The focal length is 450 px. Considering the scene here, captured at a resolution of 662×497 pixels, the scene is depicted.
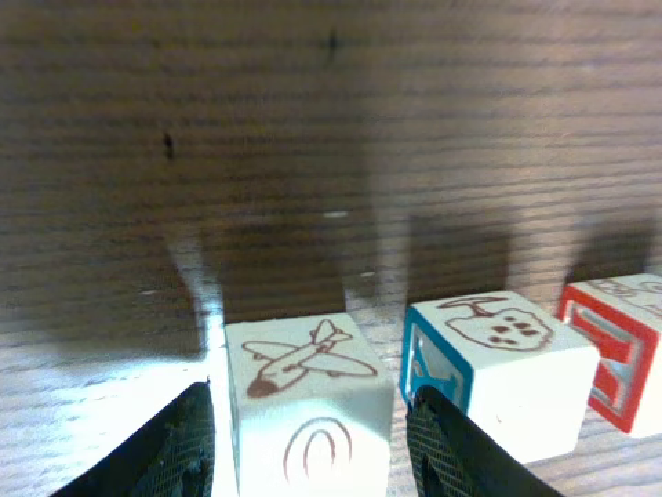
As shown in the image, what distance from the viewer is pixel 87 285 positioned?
0.300 ft

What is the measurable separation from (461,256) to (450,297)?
0.01 metres

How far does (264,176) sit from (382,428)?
57 mm

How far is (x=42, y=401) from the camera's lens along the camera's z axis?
9.7cm

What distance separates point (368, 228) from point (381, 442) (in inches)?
1.83

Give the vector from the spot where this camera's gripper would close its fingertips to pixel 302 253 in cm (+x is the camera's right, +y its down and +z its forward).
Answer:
(-0.2, -3.3, 0.9)

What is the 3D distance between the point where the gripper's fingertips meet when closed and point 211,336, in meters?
0.03

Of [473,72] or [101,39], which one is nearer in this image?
[101,39]

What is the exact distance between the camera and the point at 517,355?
94 millimetres

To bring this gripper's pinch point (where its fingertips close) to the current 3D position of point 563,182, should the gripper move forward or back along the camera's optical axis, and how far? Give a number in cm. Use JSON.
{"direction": "forward", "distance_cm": 2.4}

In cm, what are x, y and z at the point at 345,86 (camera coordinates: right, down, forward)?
(0.3, -3.4, 9.4)

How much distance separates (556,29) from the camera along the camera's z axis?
0.342ft

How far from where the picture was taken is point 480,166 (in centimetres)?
11.0

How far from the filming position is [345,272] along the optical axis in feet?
0.36

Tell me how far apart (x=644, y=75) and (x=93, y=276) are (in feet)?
0.46

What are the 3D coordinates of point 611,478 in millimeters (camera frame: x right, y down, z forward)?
(105, 86, 171)

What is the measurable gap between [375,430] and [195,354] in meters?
0.04

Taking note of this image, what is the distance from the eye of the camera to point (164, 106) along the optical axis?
0.09 meters

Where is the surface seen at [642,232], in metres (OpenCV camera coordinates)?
(0.090, -0.005, 0.133)

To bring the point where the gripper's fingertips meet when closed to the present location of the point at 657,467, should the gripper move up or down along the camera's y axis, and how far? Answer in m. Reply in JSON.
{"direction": "down", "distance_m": 0.051}

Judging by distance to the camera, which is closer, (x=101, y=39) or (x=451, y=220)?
(x=101, y=39)

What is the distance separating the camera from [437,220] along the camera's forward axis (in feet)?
0.36

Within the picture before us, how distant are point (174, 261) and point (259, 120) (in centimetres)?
3.5

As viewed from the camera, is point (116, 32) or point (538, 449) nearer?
point (116, 32)

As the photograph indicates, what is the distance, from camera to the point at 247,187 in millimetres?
95
